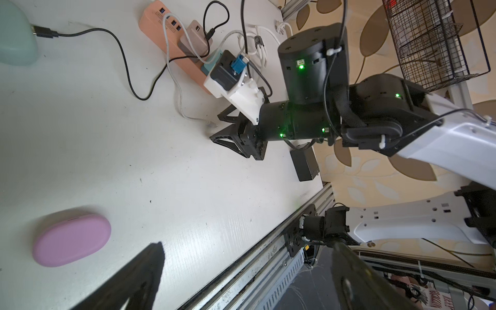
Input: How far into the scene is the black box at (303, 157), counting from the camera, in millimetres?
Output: 532 millimetres.
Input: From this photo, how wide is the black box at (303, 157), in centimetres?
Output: 7.3 centimetres.
